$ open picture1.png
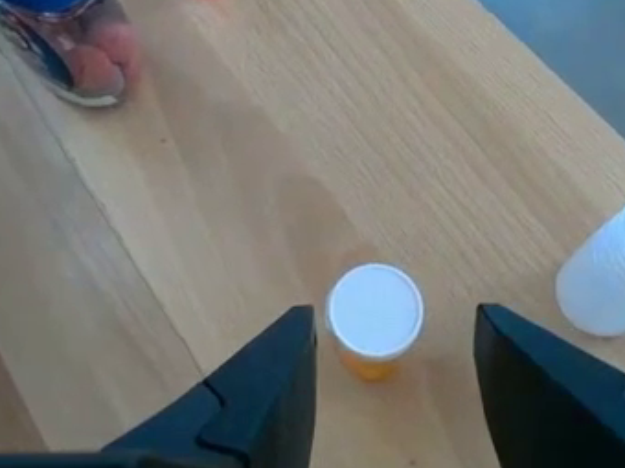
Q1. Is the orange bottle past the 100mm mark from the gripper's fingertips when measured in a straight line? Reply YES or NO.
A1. NO.

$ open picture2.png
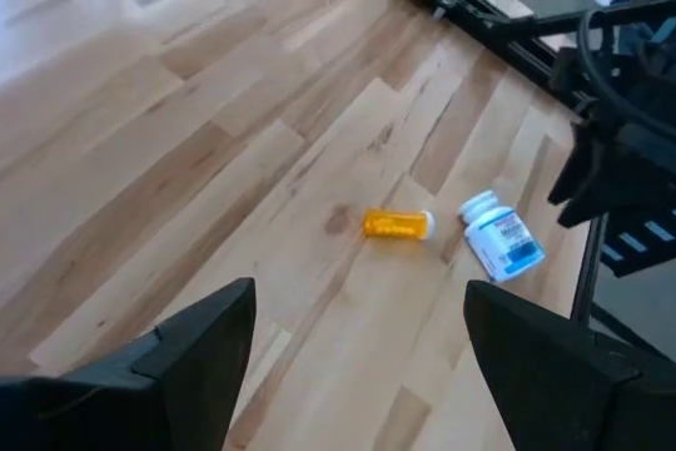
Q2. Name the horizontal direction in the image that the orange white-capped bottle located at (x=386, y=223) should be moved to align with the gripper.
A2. Left.

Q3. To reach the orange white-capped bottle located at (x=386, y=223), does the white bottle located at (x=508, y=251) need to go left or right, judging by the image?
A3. Left.

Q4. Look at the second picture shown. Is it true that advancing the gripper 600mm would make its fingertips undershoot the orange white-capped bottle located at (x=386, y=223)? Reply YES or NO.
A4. NO.

